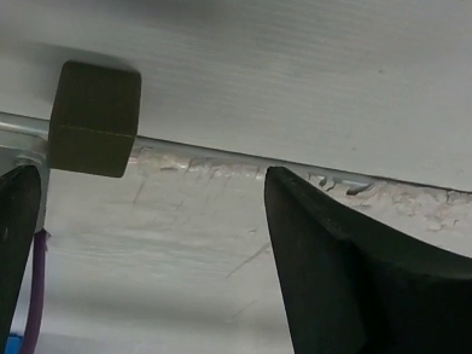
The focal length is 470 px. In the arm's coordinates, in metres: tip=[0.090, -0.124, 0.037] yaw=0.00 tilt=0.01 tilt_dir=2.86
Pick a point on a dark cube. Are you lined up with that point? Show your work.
Dark cube: at (94, 119)
Where the gripper would land: (152, 86)
Gap right in the picture ≈ -0.019 m
Gap up in the picture ≈ 0.009 m (as if seen from straight overhead; perspective puts the point's pixel below the landing spot)
Picture right, in the arm's axes = (cos(yaw), sin(yaw)) = (cos(0.00), sin(0.00)) = (1.000, 0.000)
Picture up, in the arm's axes = (-sin(yaw), cos(yaw)) = (0.000, 1.000)
Move = gap right × picture right + gap up × picture up = -0.019 × (1.000, 0.000) + 0.009 × (0.000, 1.000) = (-0.019, 0.009) m
New position = tip + move = (0.090, -0.124) + (-0.019, 0.009) = (0.071, -0.115) m
Distance to move = √((-0.019)² + 0.009²) = 0.021 m
Lined up (within 0.02 m)? 0.021 ≥ 0.02, so no
